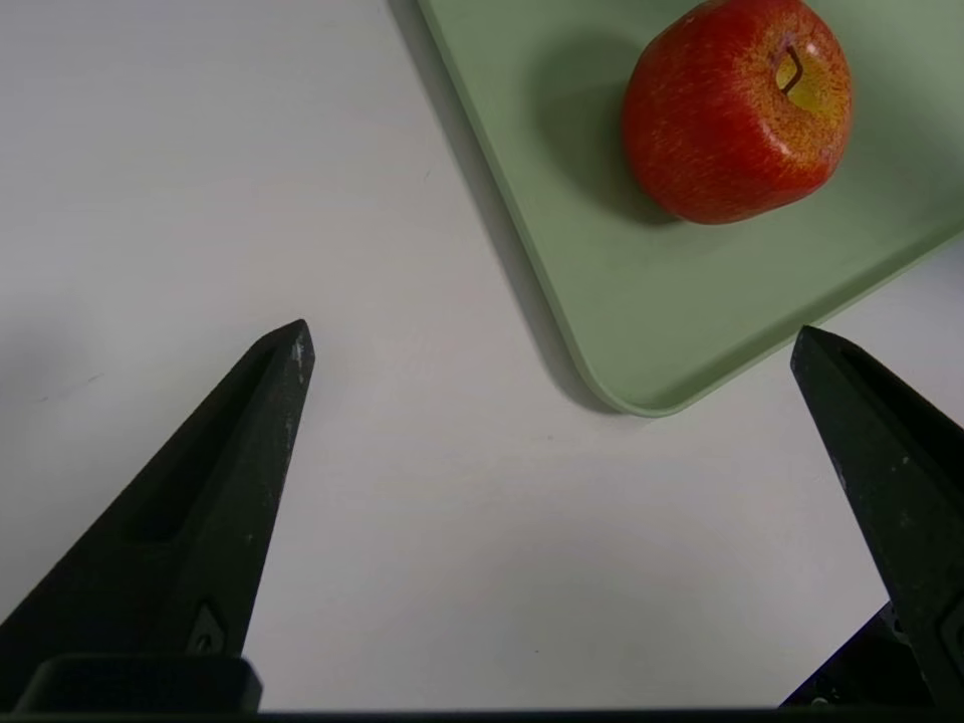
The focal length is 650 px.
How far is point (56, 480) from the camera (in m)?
0.181
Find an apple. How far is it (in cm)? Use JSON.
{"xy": [740, 96], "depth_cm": 20.4}
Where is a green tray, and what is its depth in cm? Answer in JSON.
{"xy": [682, 297], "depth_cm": 27.1}
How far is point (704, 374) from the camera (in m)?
0.270
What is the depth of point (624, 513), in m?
0.254
